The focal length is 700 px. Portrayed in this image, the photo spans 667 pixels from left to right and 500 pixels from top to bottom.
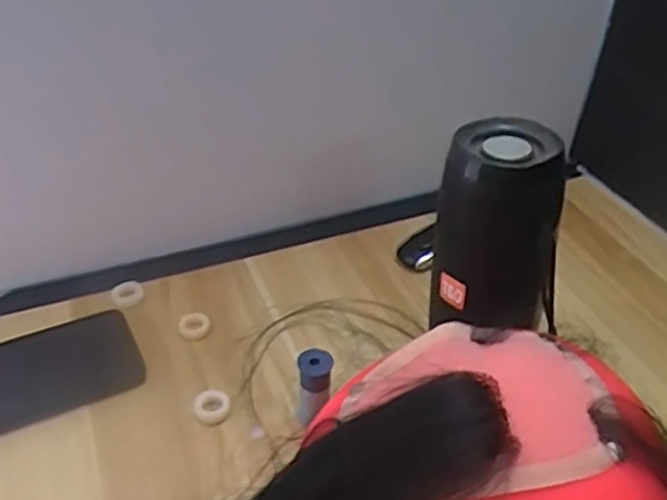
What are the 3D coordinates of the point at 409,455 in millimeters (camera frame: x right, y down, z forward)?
(33, 89, 304)

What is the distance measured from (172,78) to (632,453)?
0.280 meters

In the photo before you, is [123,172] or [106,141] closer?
[106,141]

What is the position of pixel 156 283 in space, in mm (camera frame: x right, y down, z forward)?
(-142, 27, 561)

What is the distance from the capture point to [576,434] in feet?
1.006

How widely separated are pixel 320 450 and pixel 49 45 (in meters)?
0.209

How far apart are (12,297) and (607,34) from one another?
0.550 m

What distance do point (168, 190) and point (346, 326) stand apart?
0.168 meters

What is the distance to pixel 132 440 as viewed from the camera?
454 mm

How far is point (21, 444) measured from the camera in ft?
1.472

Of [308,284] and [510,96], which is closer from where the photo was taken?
[308,284]

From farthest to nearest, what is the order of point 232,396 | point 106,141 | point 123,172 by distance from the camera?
point 232,396
point 123,172
point 106,141

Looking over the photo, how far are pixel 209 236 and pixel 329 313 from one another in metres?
0.128

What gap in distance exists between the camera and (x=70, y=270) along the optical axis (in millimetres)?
563

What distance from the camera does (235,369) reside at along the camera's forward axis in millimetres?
490

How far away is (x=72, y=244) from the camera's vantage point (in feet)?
1.593

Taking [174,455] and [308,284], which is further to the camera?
[308,284]

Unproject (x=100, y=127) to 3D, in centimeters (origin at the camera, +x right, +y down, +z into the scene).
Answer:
(-12.2, -6.4, 36.2)

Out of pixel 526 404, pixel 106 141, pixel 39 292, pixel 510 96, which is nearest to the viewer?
pixel 526 404

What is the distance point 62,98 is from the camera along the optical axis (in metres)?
0.313

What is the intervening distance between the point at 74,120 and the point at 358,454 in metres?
0.209

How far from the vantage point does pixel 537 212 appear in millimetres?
381

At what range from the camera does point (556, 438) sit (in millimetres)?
303
